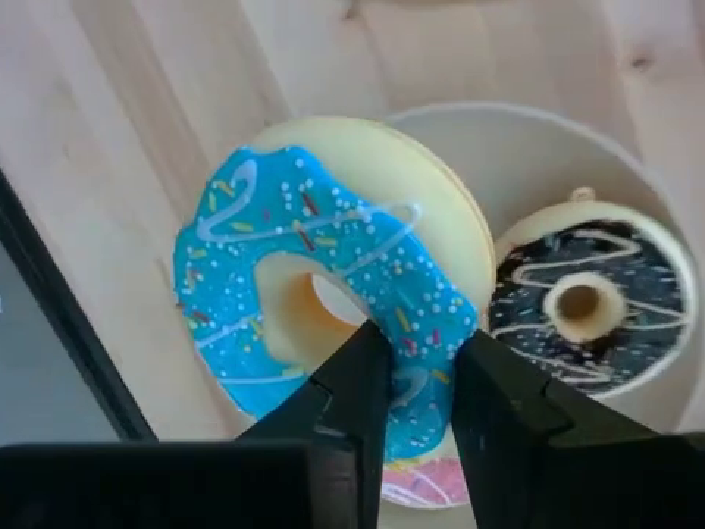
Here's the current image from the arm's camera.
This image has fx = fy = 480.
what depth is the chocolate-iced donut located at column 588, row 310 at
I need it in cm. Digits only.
18.3
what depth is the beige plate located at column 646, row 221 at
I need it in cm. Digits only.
16.8
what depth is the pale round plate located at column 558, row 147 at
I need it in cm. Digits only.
17.6
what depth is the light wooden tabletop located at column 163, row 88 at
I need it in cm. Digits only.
21.6
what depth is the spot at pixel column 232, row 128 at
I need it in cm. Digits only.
21.6
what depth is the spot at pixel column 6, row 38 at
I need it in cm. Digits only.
22.0
